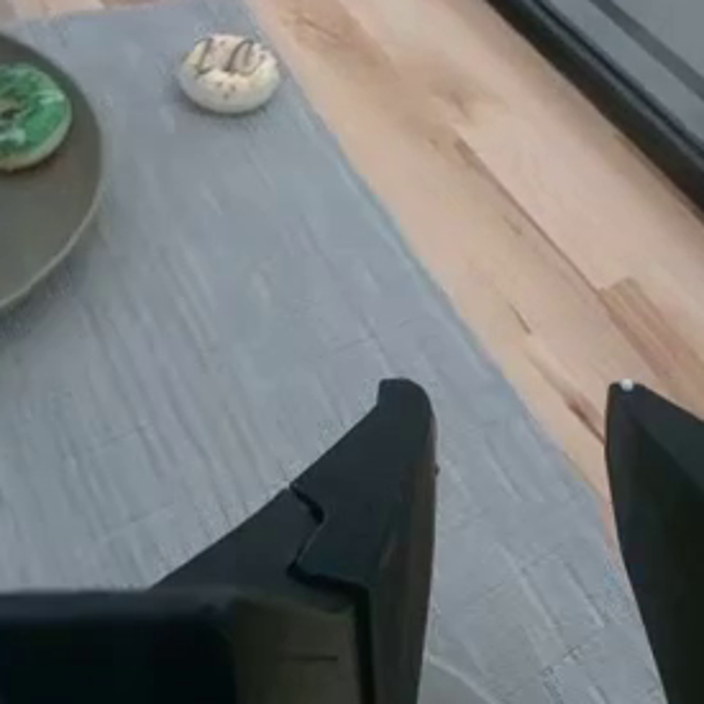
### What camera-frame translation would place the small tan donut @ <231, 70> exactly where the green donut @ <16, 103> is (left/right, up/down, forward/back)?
left by 78 millimetres; down by 27 millimetres; back by 56 millimetres

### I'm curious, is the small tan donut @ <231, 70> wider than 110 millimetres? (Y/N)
N

